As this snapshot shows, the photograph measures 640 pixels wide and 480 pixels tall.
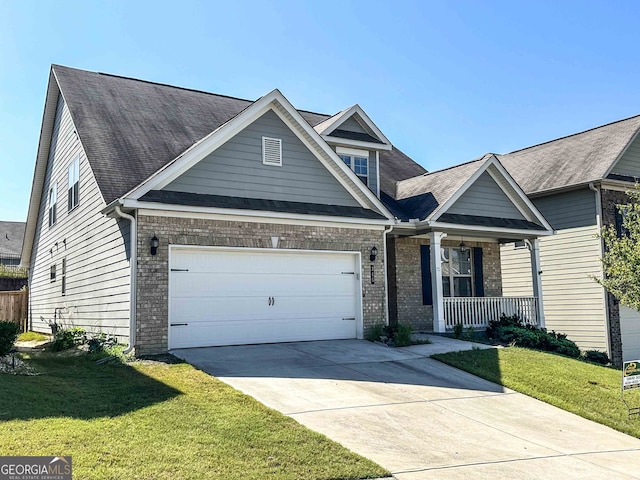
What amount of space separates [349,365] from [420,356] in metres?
1.88

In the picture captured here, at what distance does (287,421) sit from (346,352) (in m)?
5.47

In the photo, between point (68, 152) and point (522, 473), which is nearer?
point (522, 473)

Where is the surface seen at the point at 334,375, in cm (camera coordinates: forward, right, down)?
(1052, 26, 239)

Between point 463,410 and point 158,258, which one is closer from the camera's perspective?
point 463,410

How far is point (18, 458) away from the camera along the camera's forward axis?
18.3ft

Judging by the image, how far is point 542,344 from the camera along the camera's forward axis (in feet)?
52.3

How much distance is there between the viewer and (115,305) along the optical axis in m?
13.3

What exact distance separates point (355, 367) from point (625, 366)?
4.62 meters

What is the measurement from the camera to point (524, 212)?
1783cm

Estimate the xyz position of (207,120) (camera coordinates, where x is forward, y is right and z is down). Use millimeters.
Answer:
(18516, -3492, -3710)

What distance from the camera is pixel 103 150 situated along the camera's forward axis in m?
14.8

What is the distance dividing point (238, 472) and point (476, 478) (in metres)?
2.39

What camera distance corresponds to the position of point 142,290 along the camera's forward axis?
1191 cm

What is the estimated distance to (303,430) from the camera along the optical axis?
23.3 feet

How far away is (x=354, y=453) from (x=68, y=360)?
809cm

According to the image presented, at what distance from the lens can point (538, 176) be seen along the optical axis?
70.2 ft

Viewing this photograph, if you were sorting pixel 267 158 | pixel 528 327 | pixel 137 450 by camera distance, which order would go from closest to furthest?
pixel 137 450
pixel 267 158
pixel 528 327

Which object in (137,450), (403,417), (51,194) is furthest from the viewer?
(51,194)

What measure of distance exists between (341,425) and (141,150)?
10207mm

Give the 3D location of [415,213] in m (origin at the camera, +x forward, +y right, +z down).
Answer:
(16.64, 2.66, -0.74)

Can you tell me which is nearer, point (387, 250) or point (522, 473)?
point (522, 473)

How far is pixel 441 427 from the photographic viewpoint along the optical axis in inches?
310
